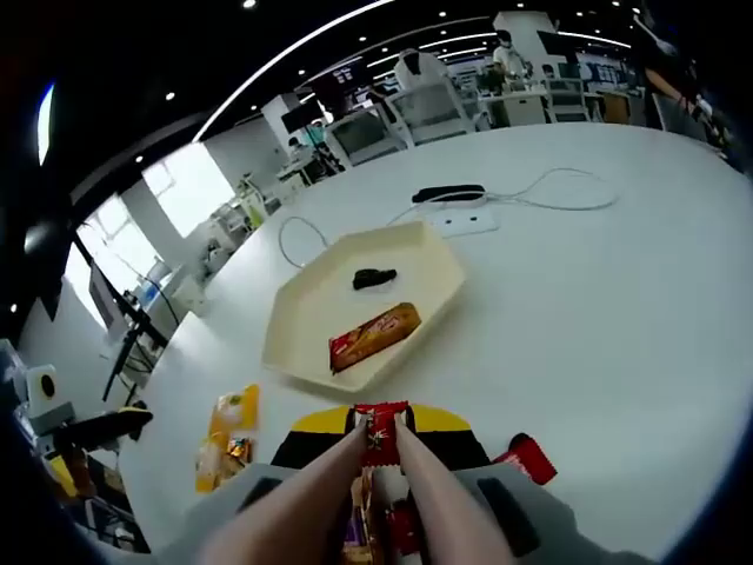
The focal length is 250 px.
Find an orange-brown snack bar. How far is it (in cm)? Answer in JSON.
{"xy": [375, 333], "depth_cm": 19.6}
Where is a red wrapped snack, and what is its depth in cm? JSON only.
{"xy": [381, 420], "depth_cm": 9.9}
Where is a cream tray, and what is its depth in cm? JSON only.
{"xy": [435, 253], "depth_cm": 23.3}
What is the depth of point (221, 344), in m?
0.328
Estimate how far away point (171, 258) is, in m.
3.248
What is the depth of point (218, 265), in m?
3.728
